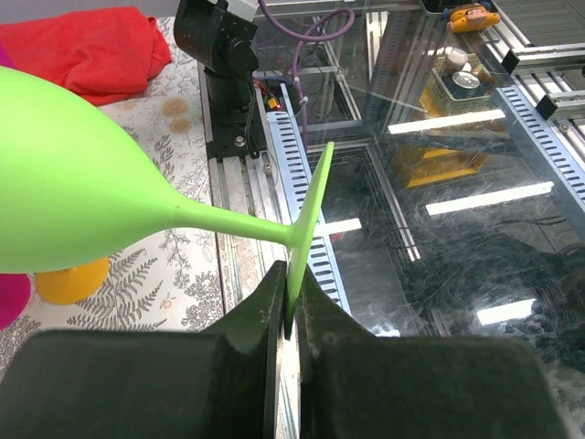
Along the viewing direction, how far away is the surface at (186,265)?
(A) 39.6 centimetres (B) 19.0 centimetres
(A)

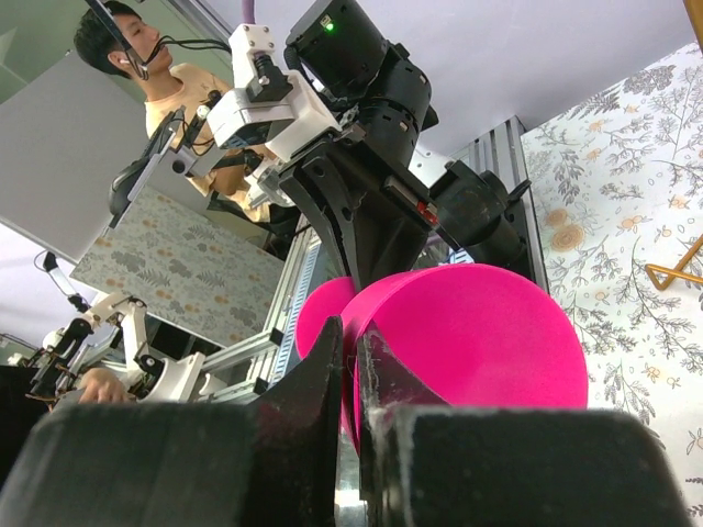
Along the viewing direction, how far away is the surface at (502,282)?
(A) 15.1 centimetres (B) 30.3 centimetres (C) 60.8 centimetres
(A)

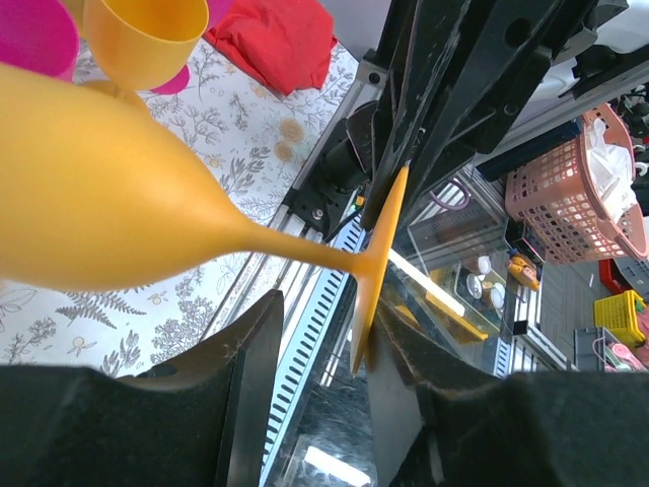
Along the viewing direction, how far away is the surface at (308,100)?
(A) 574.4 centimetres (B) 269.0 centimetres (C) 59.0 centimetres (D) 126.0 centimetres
(C)

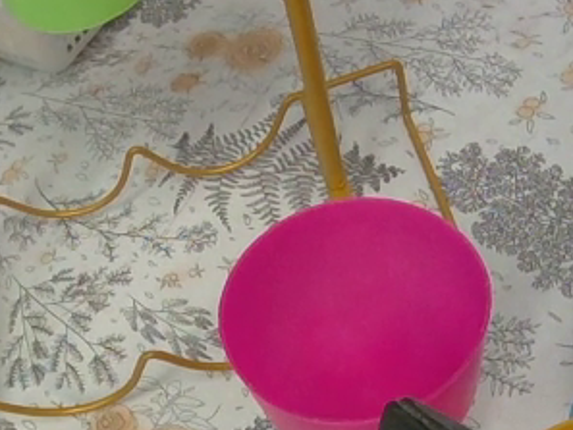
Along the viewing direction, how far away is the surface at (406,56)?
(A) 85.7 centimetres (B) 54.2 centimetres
(B)

